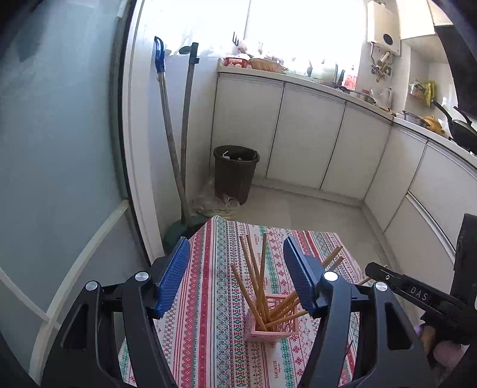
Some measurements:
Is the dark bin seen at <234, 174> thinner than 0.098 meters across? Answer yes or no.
No
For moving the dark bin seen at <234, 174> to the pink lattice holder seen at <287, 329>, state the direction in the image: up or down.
down
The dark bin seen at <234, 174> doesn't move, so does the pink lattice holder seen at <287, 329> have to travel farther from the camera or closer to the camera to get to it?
farther
